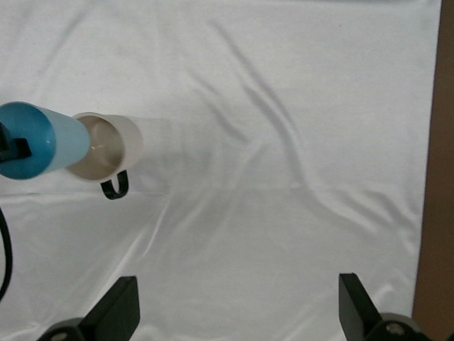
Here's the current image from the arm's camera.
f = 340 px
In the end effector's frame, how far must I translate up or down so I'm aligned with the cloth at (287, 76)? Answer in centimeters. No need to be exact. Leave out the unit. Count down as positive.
-14

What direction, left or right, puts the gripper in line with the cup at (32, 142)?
left

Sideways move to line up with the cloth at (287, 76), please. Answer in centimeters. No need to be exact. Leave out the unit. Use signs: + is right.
5

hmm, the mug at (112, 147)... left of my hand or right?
left

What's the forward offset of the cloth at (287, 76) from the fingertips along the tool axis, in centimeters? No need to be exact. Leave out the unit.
38

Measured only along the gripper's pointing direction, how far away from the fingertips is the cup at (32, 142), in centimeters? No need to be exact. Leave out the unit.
14

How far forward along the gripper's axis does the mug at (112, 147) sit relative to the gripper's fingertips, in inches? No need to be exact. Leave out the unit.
15

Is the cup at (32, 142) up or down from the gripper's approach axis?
up

